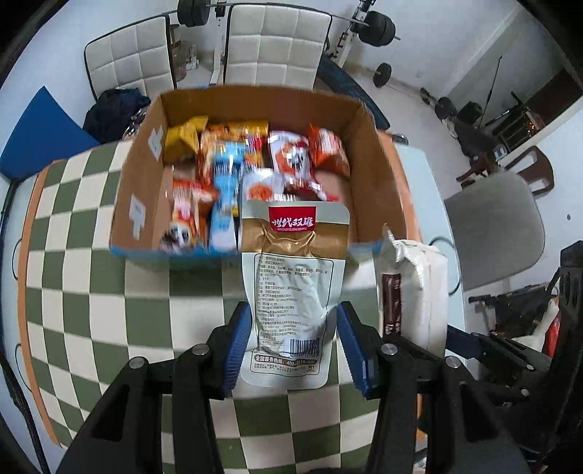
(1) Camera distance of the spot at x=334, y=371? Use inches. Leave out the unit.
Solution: 11.7
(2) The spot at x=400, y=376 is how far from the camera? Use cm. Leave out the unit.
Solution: 5.7
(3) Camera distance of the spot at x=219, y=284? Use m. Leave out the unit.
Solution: 0.298
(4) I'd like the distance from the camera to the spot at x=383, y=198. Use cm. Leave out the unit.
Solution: 28.8
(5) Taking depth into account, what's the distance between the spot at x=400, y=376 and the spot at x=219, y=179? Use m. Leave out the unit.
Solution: 0.282
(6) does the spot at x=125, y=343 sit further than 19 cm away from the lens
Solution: yes
